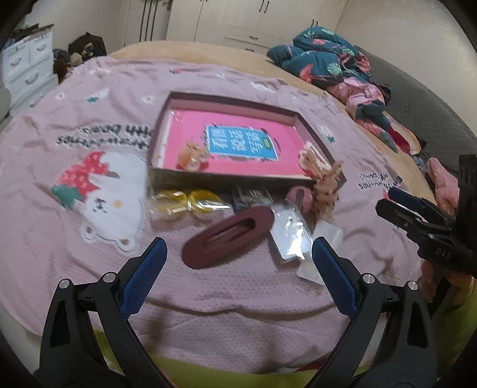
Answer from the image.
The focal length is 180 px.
<question>If the maroon oval clip located at x=228, y=236 tows the dotted peach bow located at x=326, y=185 behind it, which way is the pair heading in the image, left or right?</question>
<answer>left</answer>
<question>Using only one horizontal arrow key, which one, left or right, walks a crosshair from the dotted peach bow located at x=326, y=185 onto the maroon oval clip located at x=228, y=236?</question>
<answer>left</answer>
<question>Is the left half of the image free of the part of the shallow dark box located at x=311, y=133?</question>
<answer>yes</answer>
<question>Does the shallow dark box located at x=311, y=133 come before or after the image centre in a right-to-left scan?</question>
<answer>before</answer>
